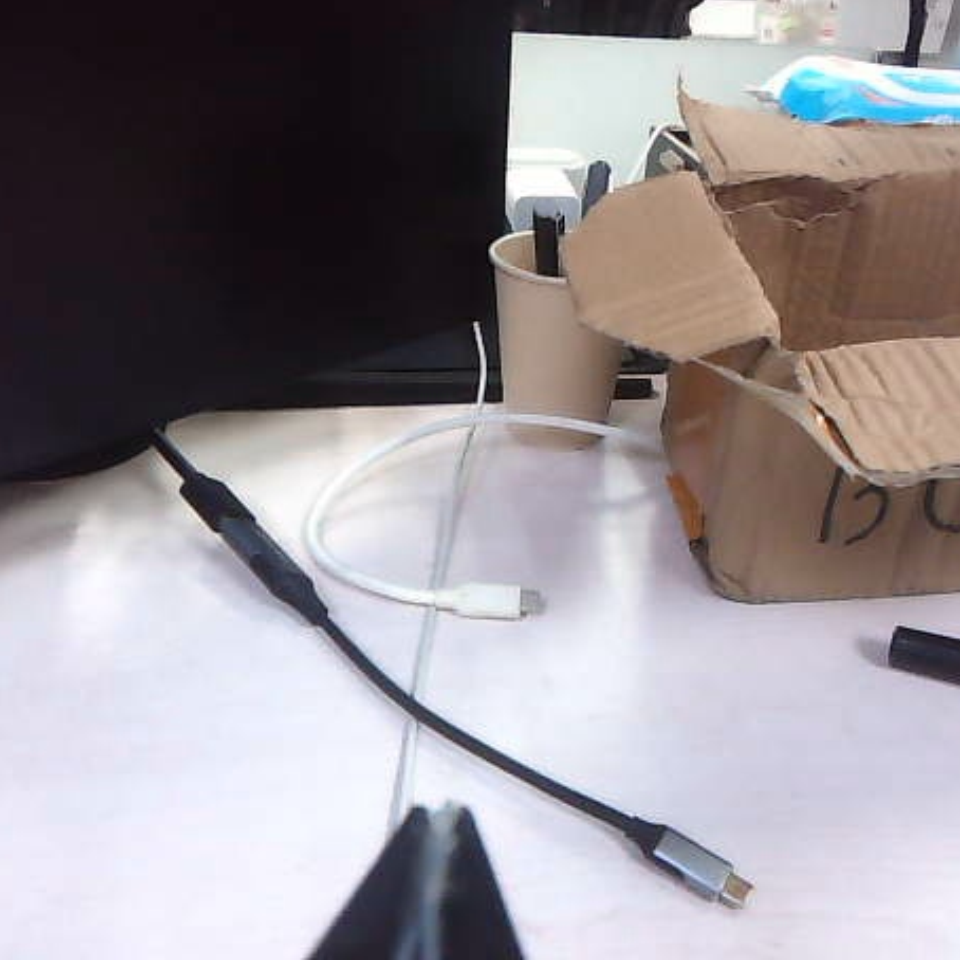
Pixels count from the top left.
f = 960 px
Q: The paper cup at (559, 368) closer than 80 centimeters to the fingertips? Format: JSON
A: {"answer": true}
